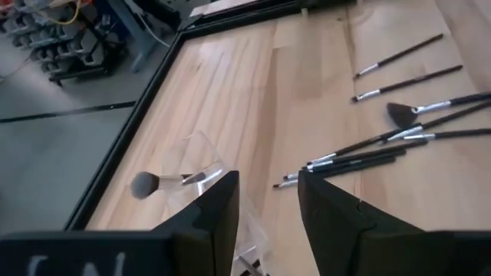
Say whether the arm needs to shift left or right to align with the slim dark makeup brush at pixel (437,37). Right.
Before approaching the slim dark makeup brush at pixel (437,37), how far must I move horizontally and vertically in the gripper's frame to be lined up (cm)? 27.1 centimeters to the right, then 7.4 centimeters up.
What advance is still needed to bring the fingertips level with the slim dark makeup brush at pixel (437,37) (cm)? 30.0 centimeters.
